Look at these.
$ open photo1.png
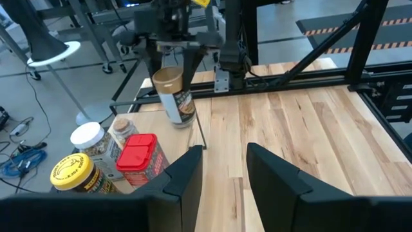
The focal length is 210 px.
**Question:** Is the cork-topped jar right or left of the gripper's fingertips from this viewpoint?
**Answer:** left

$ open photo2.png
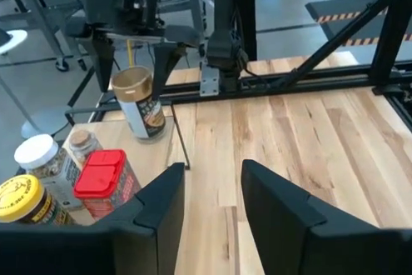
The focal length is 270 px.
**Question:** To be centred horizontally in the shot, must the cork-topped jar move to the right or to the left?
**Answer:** right

